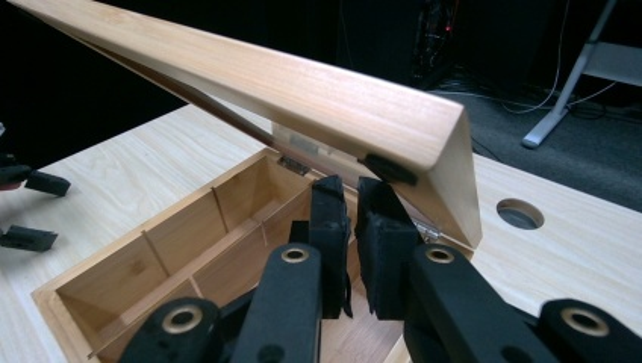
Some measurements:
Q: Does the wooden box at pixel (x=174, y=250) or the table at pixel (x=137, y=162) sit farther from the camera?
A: The table
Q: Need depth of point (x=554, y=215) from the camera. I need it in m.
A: About 0.368 metres
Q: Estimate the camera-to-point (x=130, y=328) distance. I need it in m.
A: About 0.213 metres
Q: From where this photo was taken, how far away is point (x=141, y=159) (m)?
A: About 0.479 metres
